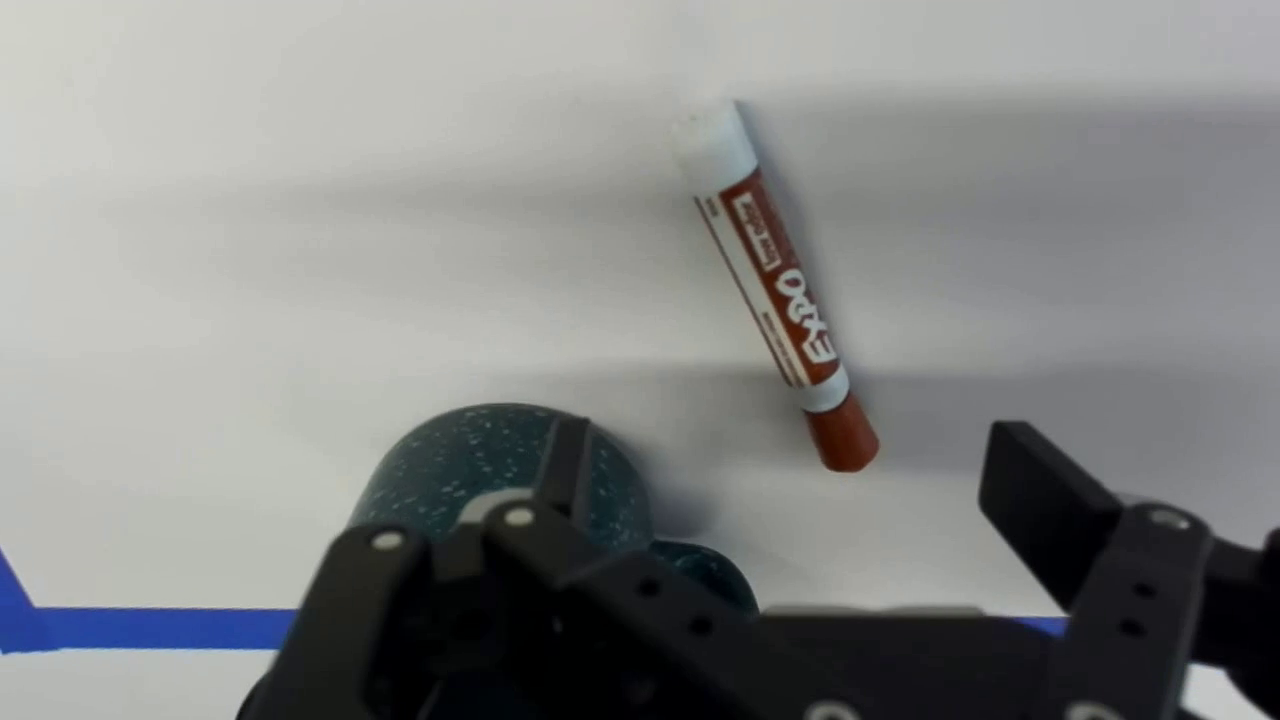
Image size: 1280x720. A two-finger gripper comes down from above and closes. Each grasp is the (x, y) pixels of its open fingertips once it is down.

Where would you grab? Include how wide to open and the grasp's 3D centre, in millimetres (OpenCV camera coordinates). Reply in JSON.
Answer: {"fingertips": [[719, 332], [849, 276]], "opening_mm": 39, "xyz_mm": [39, -17, 206]}

